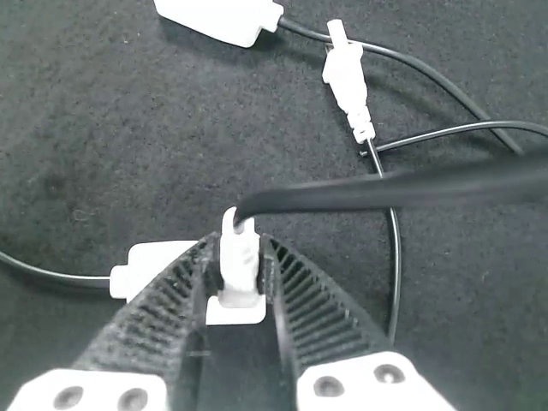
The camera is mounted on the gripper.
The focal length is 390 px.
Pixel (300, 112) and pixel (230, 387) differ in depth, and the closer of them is pixel (230, 387).
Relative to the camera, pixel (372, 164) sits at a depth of seventeen centimetres.
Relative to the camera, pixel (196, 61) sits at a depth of eighteen centimetres.
